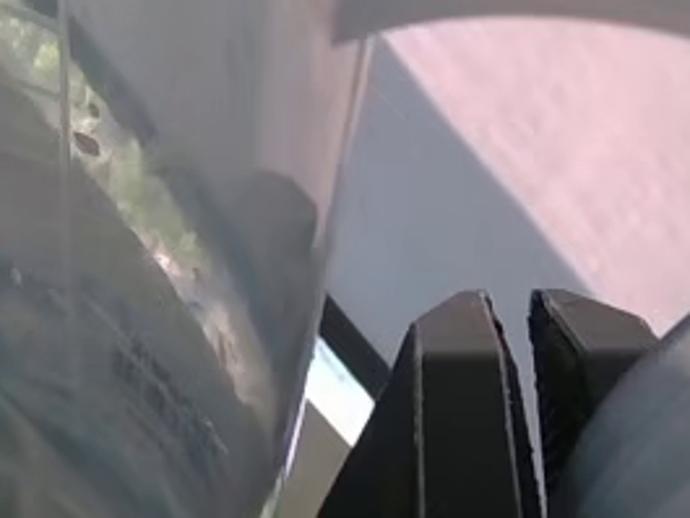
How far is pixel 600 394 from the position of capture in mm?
75

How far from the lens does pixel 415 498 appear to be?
66 millimetres

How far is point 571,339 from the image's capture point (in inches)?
3.16

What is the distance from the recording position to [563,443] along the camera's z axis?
0.076m

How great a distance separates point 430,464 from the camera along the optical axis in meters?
0.069
